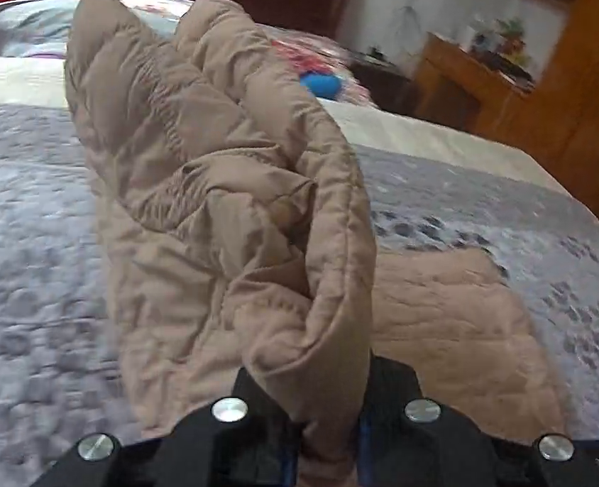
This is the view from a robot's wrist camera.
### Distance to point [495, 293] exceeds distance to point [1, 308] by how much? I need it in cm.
12.2 cm

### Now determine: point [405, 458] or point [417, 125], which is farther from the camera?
point [417, 125]

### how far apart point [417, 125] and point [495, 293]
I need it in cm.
52.8 cm

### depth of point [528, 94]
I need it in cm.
199.5 cm

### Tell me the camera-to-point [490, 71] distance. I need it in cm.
225.0 cm

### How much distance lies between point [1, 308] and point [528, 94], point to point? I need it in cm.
239.6 cm

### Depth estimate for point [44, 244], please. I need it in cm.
33.1 cm

